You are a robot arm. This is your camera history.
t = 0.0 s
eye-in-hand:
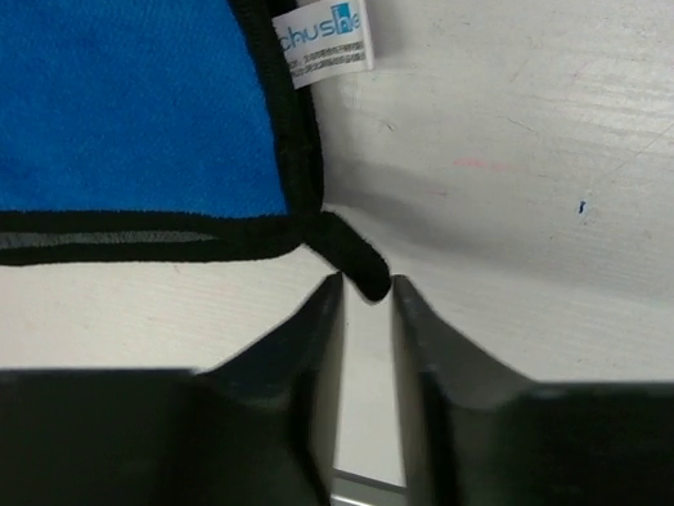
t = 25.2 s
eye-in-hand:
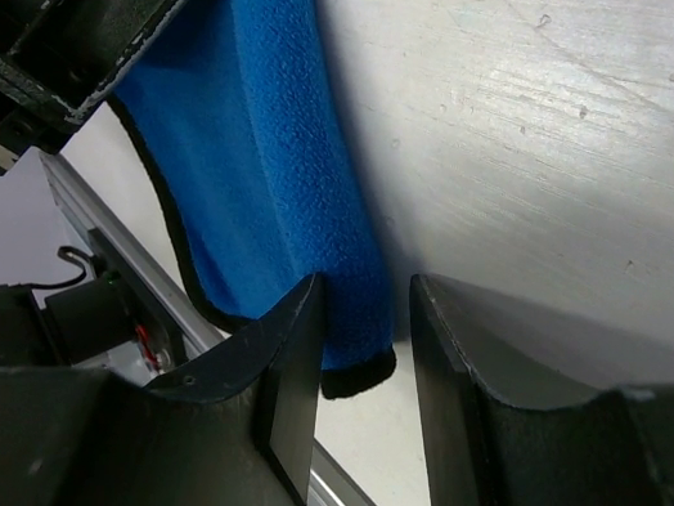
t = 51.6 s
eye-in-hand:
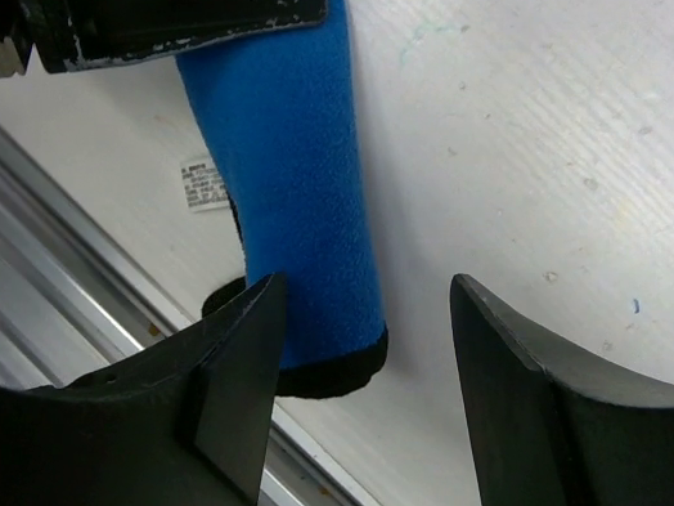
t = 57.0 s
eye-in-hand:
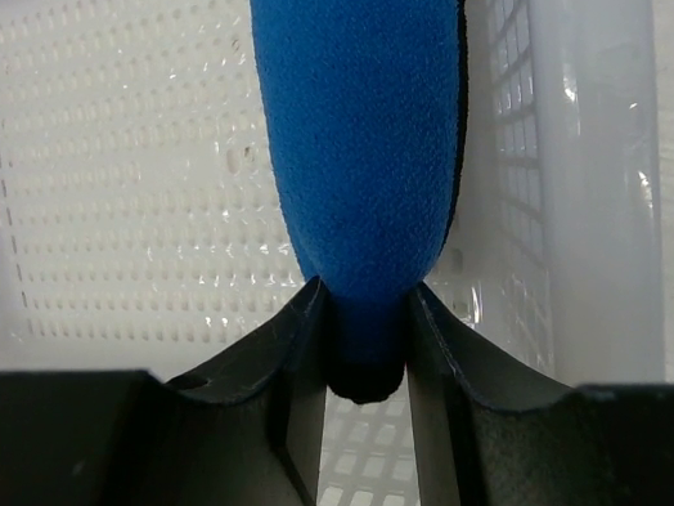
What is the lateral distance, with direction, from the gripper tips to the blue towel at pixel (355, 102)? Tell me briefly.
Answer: About 0.3 cm to the left, I think.
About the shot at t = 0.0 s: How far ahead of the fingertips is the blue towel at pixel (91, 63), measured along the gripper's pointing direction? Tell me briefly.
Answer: 5.4 cm along the approach axis.
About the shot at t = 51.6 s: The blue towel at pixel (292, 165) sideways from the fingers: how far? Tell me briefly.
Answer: Looks like 2.4 cm to the left.
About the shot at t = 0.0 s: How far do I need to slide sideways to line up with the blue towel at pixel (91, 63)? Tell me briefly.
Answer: Close to 8.4 cm to the left.
